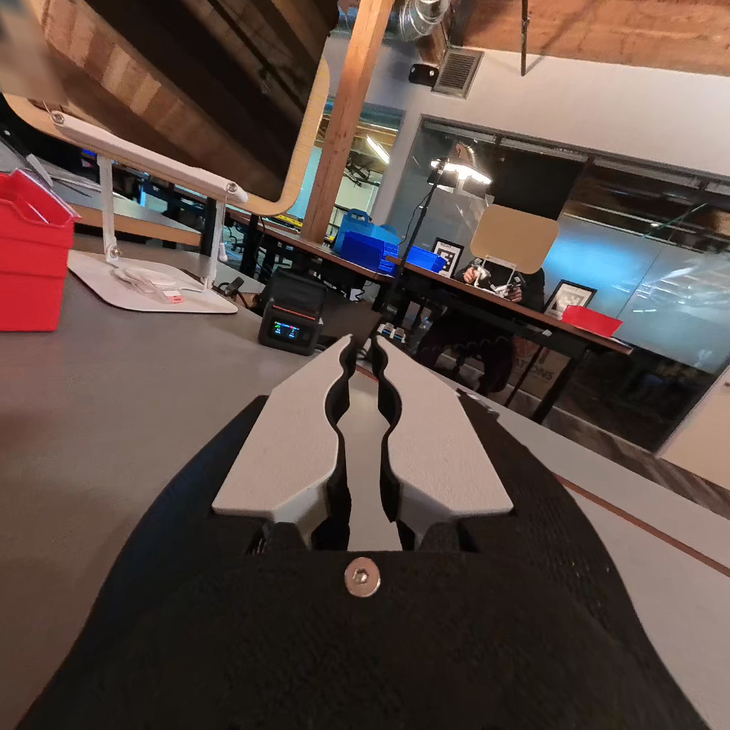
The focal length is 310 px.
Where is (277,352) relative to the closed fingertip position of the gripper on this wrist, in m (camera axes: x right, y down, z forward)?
(-0.113, -0.003, 0.243)

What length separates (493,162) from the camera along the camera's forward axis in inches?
134.74

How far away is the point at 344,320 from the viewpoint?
545 millimetres

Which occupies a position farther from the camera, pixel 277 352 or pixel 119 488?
pixel 277 352

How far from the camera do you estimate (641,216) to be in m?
2.923

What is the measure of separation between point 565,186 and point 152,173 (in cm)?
142.6

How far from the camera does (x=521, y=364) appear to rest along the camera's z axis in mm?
3564

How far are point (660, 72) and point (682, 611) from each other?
4.260 metres

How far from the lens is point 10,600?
11.3cm

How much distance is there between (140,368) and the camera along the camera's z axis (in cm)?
26.5

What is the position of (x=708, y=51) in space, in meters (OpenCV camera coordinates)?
(2.730, -2.489, 2.431)

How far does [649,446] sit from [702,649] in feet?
13.390

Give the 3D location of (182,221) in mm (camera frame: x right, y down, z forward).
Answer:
(-1648, -1294, 2769)

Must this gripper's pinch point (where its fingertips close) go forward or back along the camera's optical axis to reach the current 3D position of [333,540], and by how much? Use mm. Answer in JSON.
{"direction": "forward", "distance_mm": 28}

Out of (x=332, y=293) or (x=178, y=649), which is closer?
(x=178, y=649)

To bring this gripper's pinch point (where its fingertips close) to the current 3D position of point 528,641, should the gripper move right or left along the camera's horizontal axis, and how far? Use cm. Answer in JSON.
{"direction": "right", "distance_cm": 2.3}

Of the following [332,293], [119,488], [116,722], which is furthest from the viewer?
[332,293]

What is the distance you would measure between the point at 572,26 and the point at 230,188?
418.5 cm

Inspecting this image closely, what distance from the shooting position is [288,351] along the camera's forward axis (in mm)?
408

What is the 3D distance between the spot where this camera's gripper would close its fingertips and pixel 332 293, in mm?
432

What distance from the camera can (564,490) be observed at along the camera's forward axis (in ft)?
0.223

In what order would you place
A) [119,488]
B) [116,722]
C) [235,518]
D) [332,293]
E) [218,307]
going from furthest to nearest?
[332,293], [218,307], [119,488], [235,518], [116,722]

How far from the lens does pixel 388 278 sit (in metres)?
1.843

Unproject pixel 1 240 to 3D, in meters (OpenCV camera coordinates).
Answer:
(-0.254, -0.087, 0.214)

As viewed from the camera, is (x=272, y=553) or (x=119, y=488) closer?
(x=272, y=553)

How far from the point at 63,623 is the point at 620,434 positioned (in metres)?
4.313
